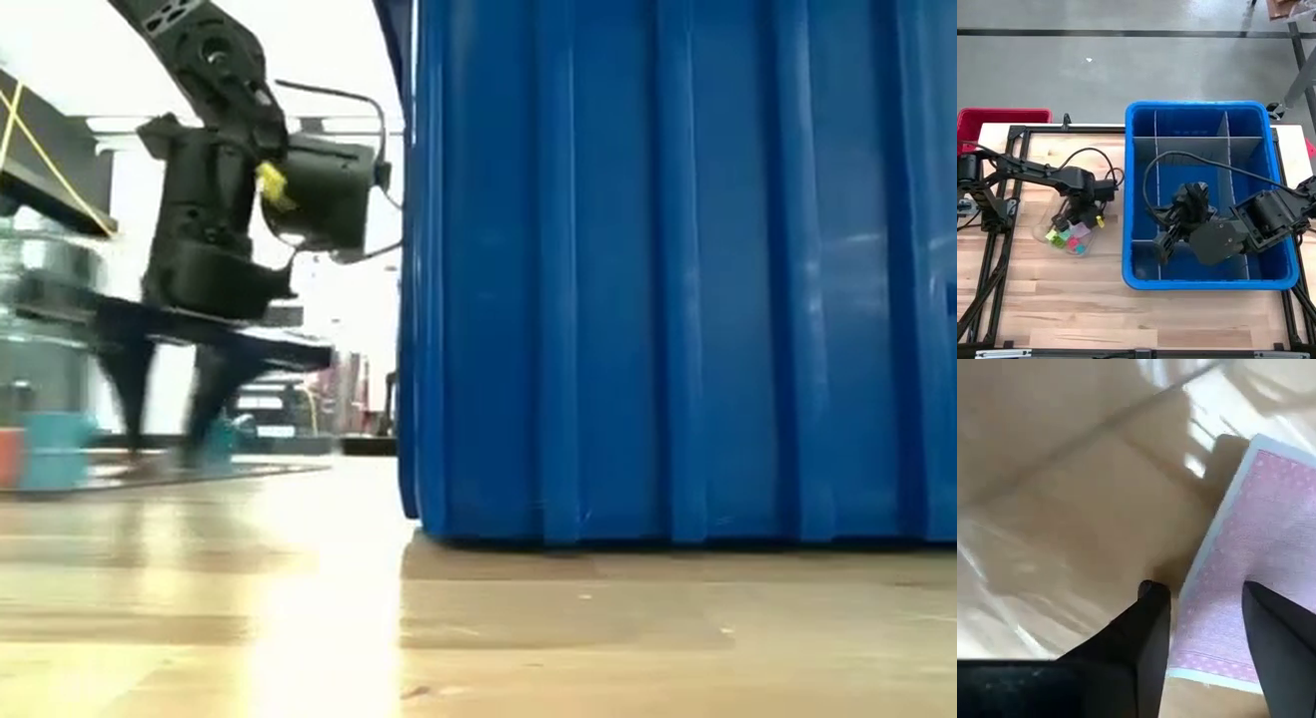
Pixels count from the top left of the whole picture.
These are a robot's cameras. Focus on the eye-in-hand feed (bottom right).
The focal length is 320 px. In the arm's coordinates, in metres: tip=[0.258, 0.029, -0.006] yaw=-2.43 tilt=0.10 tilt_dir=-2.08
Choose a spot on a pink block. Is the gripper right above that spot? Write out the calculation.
Pink block: at (1282, 547)
Spot straight below the gripper: (1209, 595)
Gap right in the picture: about 0.025 m
Gap up in the picture: about 0.017 m
Picture right, in the arm's axes = (cos(yaw), sin(yaw)) = (cos(-2.43), sin(-2.43)) = (-0.757, -0.653)
Picture up, in the arm's axes = (-sin(yaw), cos(yaw)) = (0.653, -0.757)
Move = gap right * picture right + gap up * picture up = 0.025 * (-0.757, -0.653) + 0.017 * (0.653, -0.757) = (-0.008, -0.029) m
Goal = tip + move = (0.258, 0.029) + (-0.008, -0.029) = (0.250, 0.000) m
Length of the move = sqrt((-0.008)^2 + (-0.029)^2) = 0.030 m
Lined up (within 0.02 m)? 0.030 >= 0.02, so no
